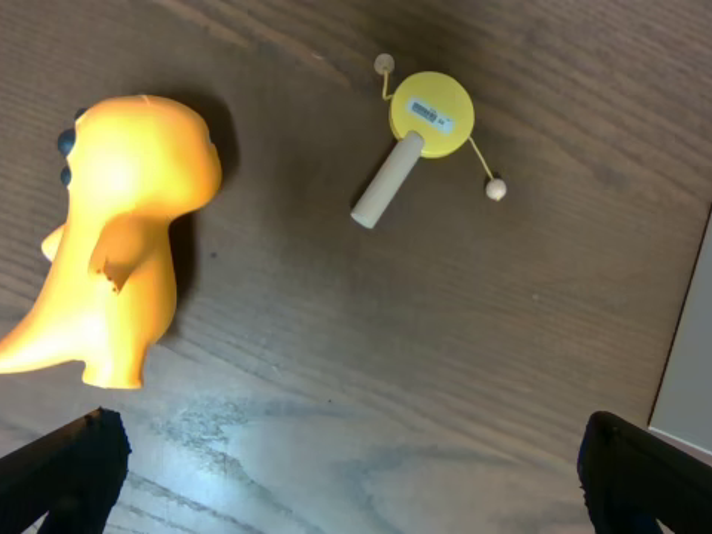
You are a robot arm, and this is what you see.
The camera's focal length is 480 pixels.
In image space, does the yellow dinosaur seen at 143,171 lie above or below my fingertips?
Above.

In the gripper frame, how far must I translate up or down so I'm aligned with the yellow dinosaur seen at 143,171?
1.7 centimeters up.

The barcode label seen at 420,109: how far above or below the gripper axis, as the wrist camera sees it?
3.2 centimeters up.

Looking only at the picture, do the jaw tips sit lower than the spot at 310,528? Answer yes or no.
No.

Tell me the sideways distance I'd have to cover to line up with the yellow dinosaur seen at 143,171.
9.0 centimeters left.

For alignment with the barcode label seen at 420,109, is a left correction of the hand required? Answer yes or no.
No.

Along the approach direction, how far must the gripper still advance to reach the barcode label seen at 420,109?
21.8 centimeters.

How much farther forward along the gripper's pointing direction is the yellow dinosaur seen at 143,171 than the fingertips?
14.0 centimeters.

